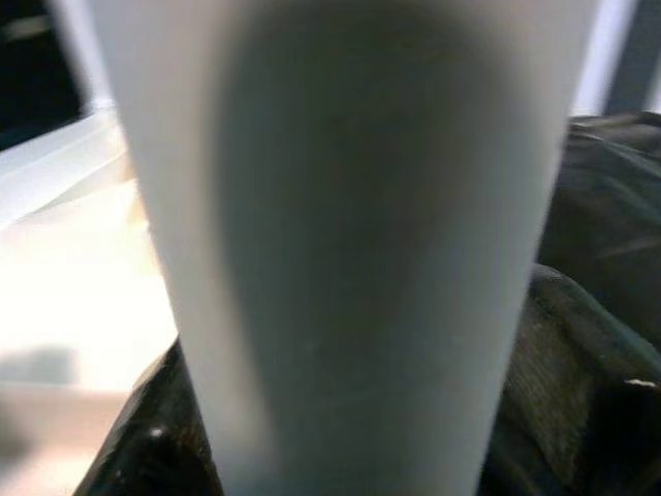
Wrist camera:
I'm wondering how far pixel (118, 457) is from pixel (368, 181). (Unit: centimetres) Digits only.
4.9
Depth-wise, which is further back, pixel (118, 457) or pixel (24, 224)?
pixel (24, 224)
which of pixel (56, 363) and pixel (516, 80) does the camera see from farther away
pixel (56, 363)
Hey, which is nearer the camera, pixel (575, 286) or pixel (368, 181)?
pixel (368, 181)
